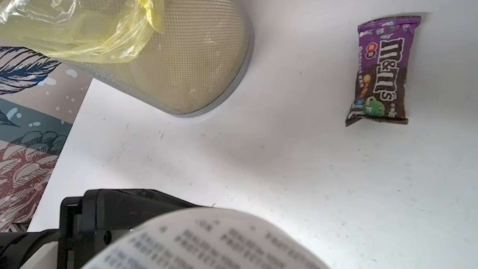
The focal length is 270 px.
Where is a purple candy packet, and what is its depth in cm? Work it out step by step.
Pixel: (381, 71)
Edges: (376, 120), (390, 16)
Size in pixels = sqrt((390 - 376)^2 + (120 - 16)^2) = 105 px
True size: about 12.1 cm
Depth = focal length * true size / size in pixels = 270 * 12.1 / 105 = 31.1 cm
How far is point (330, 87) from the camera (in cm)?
34.6
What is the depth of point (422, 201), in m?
0.27
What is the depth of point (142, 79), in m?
0.34
